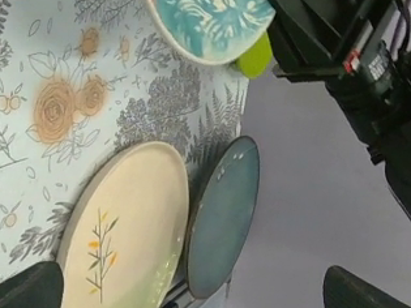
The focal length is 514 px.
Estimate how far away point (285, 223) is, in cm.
74.3
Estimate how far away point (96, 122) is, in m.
0.386
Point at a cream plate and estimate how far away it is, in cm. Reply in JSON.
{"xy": [125, 250], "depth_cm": 46.5}
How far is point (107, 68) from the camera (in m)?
0.380
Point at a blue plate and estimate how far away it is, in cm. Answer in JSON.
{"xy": [223, 217], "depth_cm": 66.2}
